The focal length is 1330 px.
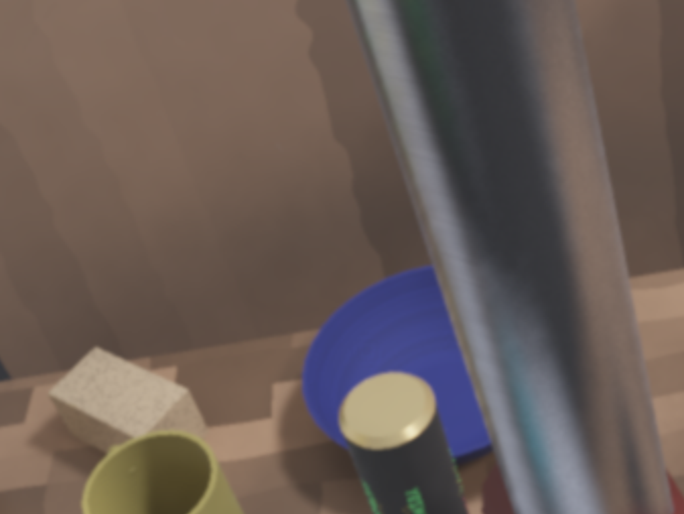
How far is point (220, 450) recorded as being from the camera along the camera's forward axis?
0.901 metres

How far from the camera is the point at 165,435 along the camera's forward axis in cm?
76.3

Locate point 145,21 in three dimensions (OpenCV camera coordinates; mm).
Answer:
(-139, -166, 950)

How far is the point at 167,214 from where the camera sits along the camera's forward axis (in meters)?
1.067

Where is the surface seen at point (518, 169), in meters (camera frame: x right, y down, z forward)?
(0.053, -0.026, 0.397)

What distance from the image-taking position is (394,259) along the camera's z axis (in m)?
1.093

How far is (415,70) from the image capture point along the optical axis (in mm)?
378

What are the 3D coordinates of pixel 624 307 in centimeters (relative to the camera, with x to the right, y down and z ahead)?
(9.8, 1.8, 45.8)

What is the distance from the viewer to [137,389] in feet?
2.950

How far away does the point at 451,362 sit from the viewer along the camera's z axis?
2.960 feet

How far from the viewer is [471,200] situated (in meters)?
0.406

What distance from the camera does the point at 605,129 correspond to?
100.2cm
